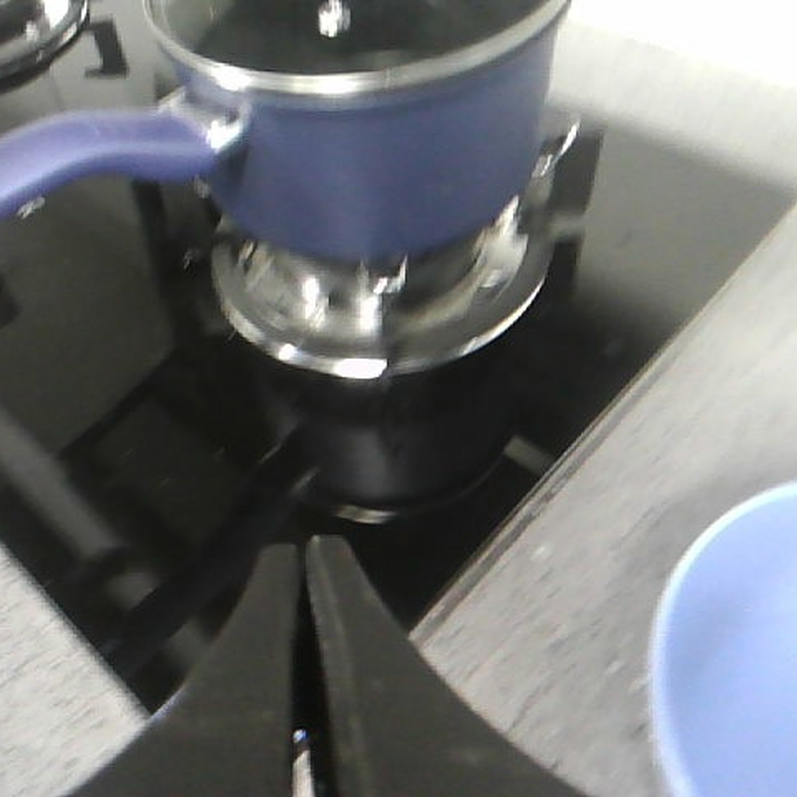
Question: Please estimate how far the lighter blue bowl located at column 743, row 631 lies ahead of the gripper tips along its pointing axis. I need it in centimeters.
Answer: around 13.2 cm

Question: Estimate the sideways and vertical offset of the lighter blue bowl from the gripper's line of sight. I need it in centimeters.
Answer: right 15.0 cm, down 10.8 cm

